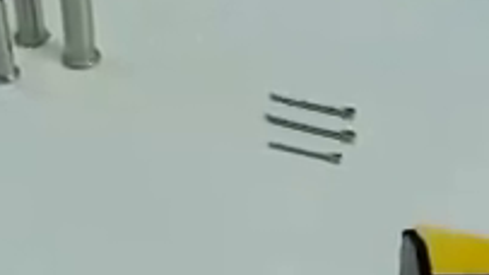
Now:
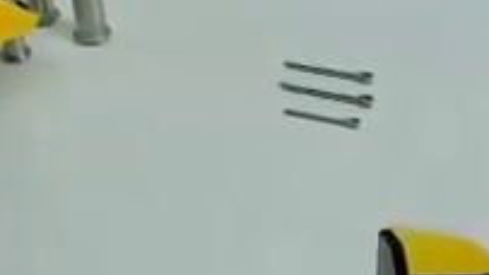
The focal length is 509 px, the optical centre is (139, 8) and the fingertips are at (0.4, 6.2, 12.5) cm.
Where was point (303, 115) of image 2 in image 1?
[287, 148]
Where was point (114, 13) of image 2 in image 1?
[104, 38]
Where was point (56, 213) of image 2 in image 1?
[41, 231]
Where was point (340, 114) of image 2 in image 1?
[323, 149]
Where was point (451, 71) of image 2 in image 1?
[435, 107]
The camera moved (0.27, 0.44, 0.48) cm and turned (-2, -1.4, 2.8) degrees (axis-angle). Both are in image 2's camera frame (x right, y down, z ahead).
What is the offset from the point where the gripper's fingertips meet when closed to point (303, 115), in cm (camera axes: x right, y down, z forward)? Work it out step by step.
Same point in image 1: (287, 148)
Lens distortion: too large to triangulate
Depth by eye ≈ 24.9 cm
Right of the camera ≈ 8.5 cm
Down from the camera ≈ 5.5 cm
Offset = (right, down, depth) - fingertips = (8.5, 5.5, 24.9) - (0.4, 6.2, 12.5) = (8.1, -0.7, 12.4) cm
Would closing now pinch that exact spot? no
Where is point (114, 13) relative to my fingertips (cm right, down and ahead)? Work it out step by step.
Same point in image 1: (104, 38)
Lens distortion: small
Corrected for the turn = (104, 38) rotated by (2, 1.4, -2.8) degrees = (118, 22)
Disparity in y = 22 - 13 = 9 px, too small to triangulate
Depth by eye ≈ 36.6 cm
Right of the camera = (x - centre x) · depth / focal length = (114 - 139) · 36.6 / 509 = -1.8 cm
Down from the camera = (y - centre y) · depth / focal length = (13 - 8) · 36.6 / 509 = 0.4 cm
Offset = (right, down, depth) - fingertips = (-1.8, 0.4, 36.6) - (0.4, 6.2, 12.5) = (-2.2, -5.8, 24.1) cm
Would closing now pinch that exact spot? no
